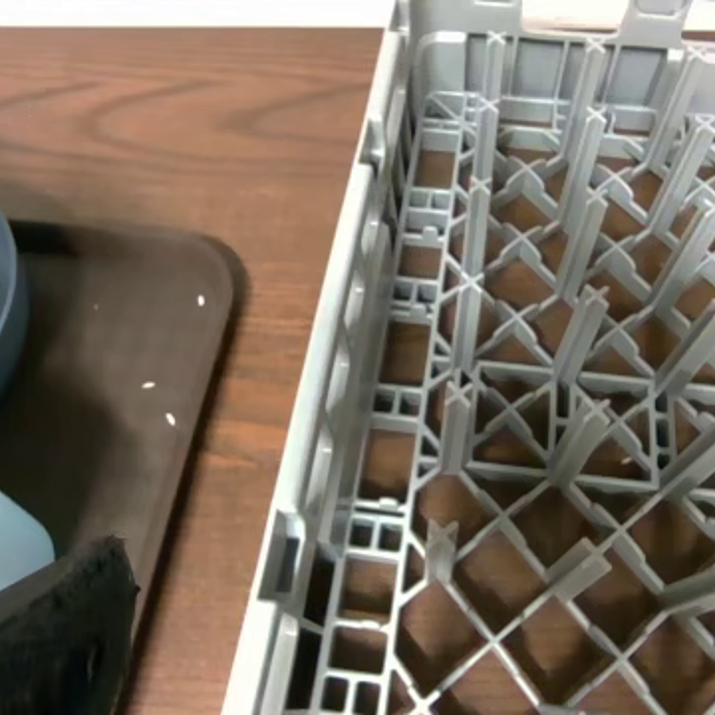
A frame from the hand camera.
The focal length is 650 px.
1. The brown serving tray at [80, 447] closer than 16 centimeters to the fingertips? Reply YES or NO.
NO.
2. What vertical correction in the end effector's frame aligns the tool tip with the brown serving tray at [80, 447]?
Down 11.2 centimeters.
